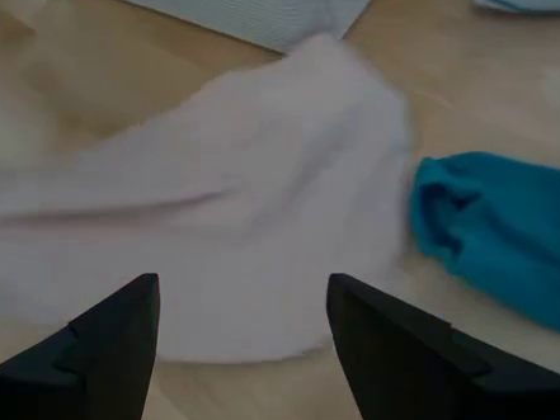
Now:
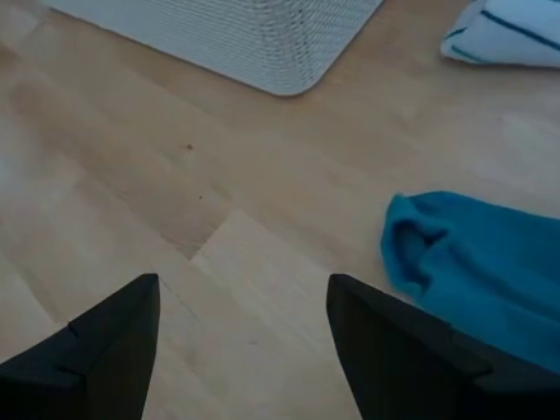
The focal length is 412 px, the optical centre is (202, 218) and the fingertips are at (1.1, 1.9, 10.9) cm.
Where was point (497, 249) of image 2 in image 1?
[532, 210]
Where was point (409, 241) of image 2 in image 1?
[439, 205]
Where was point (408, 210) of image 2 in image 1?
[438, 173]
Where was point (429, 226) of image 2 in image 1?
[460, 189]
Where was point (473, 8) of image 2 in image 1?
out of view
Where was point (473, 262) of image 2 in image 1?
[506, 224]
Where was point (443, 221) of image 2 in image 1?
[475, 183]
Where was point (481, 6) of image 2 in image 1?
out of view
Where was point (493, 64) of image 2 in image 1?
[535, 12]
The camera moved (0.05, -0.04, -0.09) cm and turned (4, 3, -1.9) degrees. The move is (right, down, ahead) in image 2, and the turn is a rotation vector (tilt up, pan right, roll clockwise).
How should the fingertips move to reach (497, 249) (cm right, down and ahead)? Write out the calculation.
In image 1: (532, 210)
Lens distortion: small
Without the rotation = (532, 210) rotated by (-4, -3, 1.9) degrees = (498, 249)
Shift in x = 498 - 497 = 1 px, too small to triangulate
Estimated depth ≈ 18.9 cm
Right of the camera ≈ 13.7 cm
Down from the camera ≈ 1.4 cm
Offset = (right, down, depth) - fingertips = (13.7, 1.4, 18.9) - (1.1, 1.9, 10.9) = (12.6, -0.5, 8.0) cm
Would closing now pinch that exact spot? no
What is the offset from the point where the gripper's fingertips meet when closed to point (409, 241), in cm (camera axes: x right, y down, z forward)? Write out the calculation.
In image 1: (439, 205)
Lens distortion: small
Without the rotation = (439, 205) rotated by (-4, -3, 1.9) degrees = (411, 241)
Shift in x = 411 - 409 = 2 px, too small to triangulate
Estimated depth ≈ 20.7 cm
Right of the camera = (x - centre x) × depth / focal length = (409 - 202) × 20.7 / 412 = 10.4 cm
Down from the camera = (y - centre y) × depth / focal length = (241 - 218) × 20.7 / 412 = 1.2 cm
Offset = (right, down, depth) - fingertips = (10.4, 1.2, 20.7) - (1.1, 1.9, 10.9) = (9.3, -0.7, 9.8) cm
Would closing now pinch that exact spot? no
